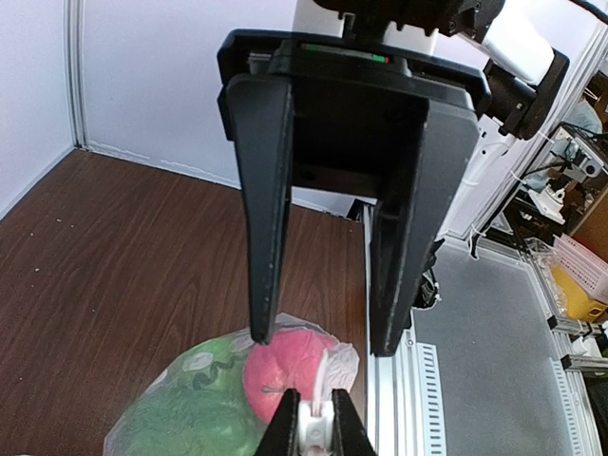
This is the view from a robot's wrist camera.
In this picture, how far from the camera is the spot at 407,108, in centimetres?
The camera is 9.6 centimetres from the spot at 407,108.
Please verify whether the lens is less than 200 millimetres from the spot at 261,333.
Yes.
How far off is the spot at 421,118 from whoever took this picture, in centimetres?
9.4 centimetres, roughly.
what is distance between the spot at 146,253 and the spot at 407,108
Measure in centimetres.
approx 48.7 centimetres
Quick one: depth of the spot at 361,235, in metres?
The camera is 0.655 metres from the spot at 361,235.
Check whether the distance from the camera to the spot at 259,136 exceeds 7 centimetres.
Yes.
